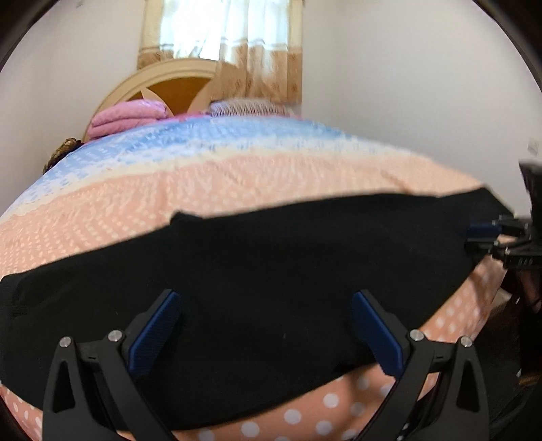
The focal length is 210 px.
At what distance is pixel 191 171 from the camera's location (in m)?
0.352

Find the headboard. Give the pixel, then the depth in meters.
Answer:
(175, 82), 1.283 meters

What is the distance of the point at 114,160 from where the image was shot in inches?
17.11

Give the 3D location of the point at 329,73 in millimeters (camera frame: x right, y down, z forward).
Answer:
(690, -1677, 1642)

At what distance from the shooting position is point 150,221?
22.7 centimetres

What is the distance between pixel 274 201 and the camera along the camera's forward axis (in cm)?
24.5

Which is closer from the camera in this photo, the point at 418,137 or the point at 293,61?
the point at 418,137

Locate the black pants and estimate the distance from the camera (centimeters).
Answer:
(271, 277), 14.3 centimeters

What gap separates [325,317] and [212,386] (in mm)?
80

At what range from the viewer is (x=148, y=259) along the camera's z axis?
0.149 m

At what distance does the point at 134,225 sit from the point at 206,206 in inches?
3.79

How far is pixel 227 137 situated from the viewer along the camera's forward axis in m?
0.599

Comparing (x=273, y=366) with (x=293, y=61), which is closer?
(x=273, y=366)

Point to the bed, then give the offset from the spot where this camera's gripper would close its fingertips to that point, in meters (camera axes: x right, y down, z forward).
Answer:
[257,176], offset (-0.010, -0.121, 0.190)

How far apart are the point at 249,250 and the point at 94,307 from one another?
5.25 inches

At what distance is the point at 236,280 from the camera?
14.0 cm

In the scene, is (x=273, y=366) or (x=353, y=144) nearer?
(x=273, y=366)

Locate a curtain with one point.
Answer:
(237, 47)

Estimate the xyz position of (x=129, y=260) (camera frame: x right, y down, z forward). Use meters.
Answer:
(-0.112, 0.024, 0.146)

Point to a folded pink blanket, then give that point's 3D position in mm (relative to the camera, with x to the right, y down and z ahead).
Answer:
[128,116], at (-907, -770, 1008)

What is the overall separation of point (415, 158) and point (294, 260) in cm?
67.6

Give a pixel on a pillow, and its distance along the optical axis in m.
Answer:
(248,106), 1.404 m

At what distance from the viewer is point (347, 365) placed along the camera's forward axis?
10.0 centimetres
